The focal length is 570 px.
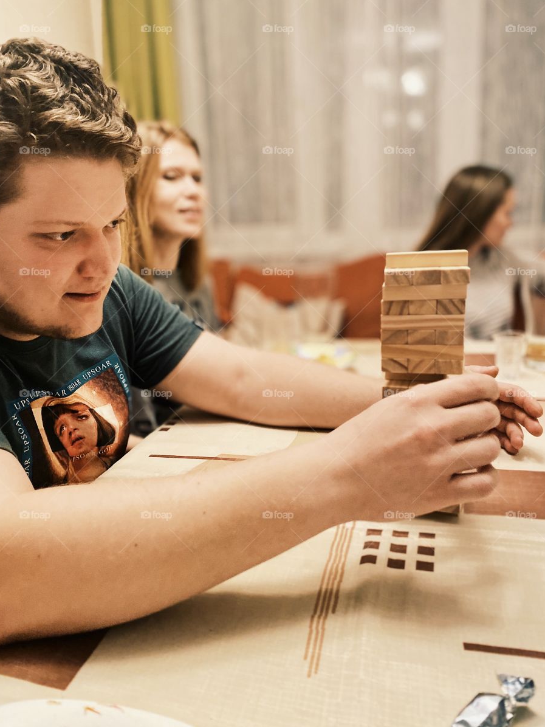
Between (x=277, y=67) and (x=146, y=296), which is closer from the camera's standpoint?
(x=146, y=296)

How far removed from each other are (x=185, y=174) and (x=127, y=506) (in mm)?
579

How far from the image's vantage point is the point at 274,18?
6.91ft

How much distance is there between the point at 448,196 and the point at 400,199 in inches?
24.8

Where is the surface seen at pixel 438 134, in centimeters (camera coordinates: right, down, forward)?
(65, -90, 224)

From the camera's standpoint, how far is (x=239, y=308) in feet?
5.57

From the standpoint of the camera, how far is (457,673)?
1.18 feet

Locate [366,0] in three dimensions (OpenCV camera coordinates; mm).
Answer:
(353, -1370, 2143)

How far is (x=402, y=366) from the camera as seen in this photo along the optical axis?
1.63 feet

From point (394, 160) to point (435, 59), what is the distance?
1.29 ft

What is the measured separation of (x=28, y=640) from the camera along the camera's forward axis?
394 mm

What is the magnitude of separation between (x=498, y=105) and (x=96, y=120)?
2.14 m

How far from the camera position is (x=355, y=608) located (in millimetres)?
423

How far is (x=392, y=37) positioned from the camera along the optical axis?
2.19 metres

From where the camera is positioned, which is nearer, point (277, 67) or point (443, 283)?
point (443, 283)

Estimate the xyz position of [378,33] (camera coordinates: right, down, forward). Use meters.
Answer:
(0.41, -1.27, 2.18)

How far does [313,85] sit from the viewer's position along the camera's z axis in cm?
225

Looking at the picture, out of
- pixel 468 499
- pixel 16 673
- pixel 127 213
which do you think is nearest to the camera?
pixel 16 673

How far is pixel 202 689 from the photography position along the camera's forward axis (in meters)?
0.35

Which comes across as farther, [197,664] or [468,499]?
[468,499]

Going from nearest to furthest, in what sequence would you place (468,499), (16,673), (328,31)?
(16,673), (468,499), (328,31)

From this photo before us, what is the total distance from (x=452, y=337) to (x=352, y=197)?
6.55 ft

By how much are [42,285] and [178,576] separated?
0.82ft
